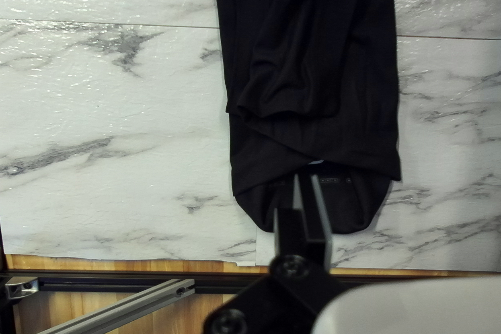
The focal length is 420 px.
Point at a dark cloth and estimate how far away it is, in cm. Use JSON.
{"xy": [306, 13], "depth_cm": 41.4}
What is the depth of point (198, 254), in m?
0.522
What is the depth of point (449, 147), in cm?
49.4
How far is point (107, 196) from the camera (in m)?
0.498
